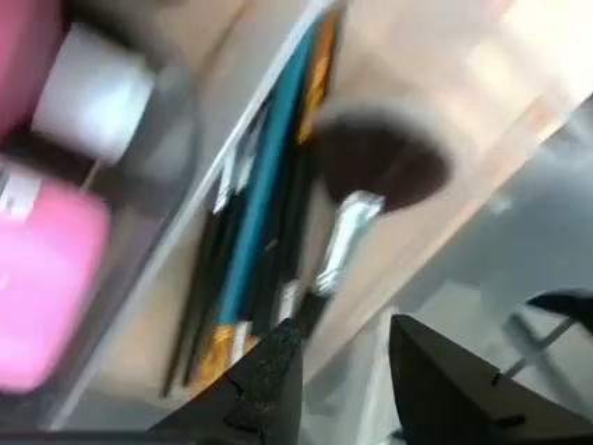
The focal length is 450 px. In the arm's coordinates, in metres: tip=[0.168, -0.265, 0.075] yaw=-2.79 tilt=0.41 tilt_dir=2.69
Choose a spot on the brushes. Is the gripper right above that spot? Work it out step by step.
Brushes: pixel (260, 222)
Spot straight below the gripper: (274, 190)
Offset right in the picture ≈ -0.006 m
Offset up in the picture ≈ -0.012 m
Picture right, in the arm's axes = (cos(yaw), sin(yaw)) = (cos(-2.79), sin(-2.79)) = (-0.939, -0.344)
Picture up, in the arm's axes = (-sin(yaw), cos(yaw)) = (0.344, -0.939)
Move = offset right · picture right + offset up · picture up = -0.006 · (-0.939, -0.344) + (-0.012) · (0.344, -0.939) = (0.002, 0.013) m
New position = tip + move = (0.168, -0.265) + (0.002, 0.013) = (0.170, -0.252) m
Length of the move = √(0.002² + 0.013²) = 0.013 m
Lined up (within 0.02 m)? 0.013 < 0.02, so yes
